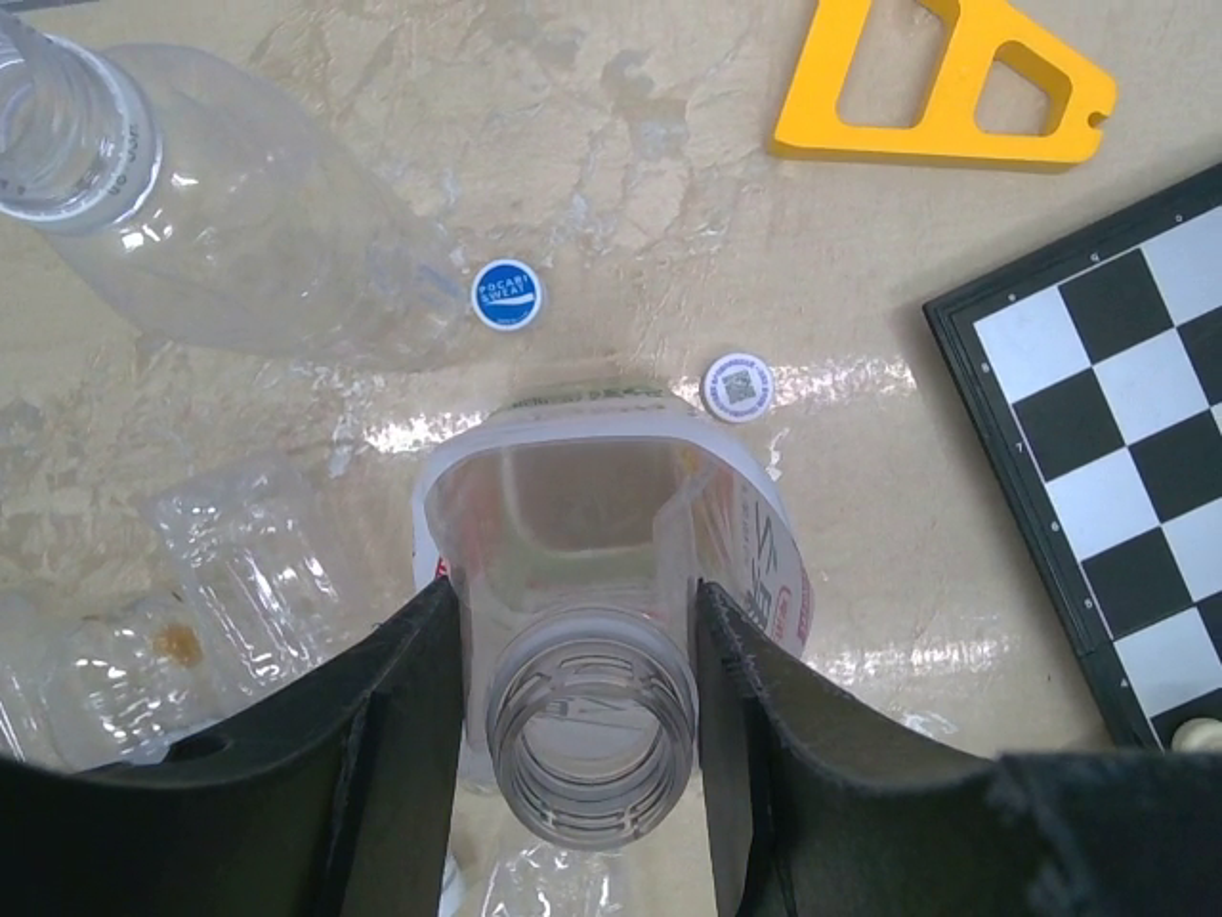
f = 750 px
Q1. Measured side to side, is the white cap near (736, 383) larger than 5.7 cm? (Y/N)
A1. N

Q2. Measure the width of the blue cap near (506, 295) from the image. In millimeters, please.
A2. 29 mm

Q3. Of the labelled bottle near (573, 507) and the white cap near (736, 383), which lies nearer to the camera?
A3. the labelled bottle

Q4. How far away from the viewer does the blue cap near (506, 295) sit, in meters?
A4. 0.303 m

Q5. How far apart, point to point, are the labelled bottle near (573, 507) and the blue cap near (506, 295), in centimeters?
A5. 16.6 cm

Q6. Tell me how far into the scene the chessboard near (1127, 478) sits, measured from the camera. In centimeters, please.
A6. 29.7 cm

